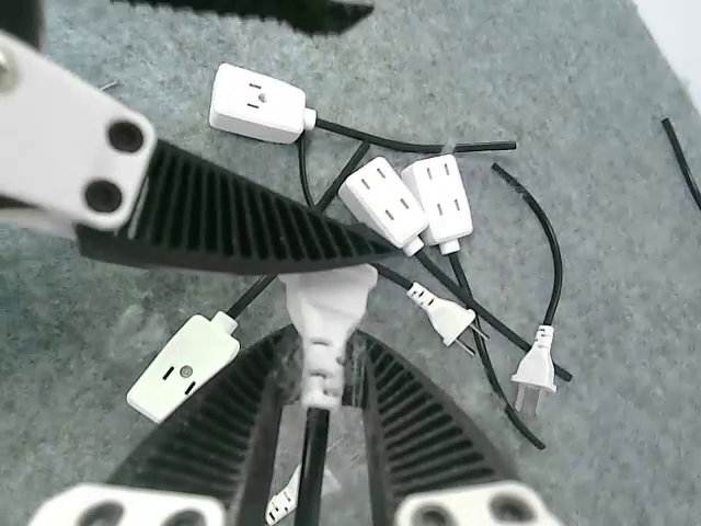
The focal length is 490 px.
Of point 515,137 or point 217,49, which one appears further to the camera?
point 515,137

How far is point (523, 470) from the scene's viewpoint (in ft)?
0.94

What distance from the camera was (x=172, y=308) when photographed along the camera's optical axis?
247mm

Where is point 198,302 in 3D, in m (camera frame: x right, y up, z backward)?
(-0.083, -0.020, -0.252)

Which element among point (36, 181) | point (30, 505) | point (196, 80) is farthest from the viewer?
point (196, 80)

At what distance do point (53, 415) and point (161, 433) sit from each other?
173 mm

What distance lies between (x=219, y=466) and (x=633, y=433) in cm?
31.2

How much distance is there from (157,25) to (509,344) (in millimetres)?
275

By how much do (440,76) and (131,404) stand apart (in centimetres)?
26.7

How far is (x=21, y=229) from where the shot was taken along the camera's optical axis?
23.4 centimetres

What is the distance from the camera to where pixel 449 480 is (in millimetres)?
83

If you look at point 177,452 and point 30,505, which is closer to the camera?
point 177,452

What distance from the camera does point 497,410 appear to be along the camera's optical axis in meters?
0.29

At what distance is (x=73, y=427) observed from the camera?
22.3 cm

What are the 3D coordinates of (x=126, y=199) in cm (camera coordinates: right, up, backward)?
(-3.6, 1.0, -7.7)

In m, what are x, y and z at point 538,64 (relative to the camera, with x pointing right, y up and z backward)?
(0.128, 0.145, -0.360)

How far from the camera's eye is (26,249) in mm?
234

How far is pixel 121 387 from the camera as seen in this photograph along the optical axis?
9.15 inches

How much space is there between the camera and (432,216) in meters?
0.28

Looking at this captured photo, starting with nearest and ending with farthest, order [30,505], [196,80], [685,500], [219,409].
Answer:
[219,409], [30,505], [196,80], [685,500]

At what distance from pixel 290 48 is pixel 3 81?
0.854 feet

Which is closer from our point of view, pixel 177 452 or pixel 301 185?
pixel 177 452

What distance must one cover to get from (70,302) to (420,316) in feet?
0.59
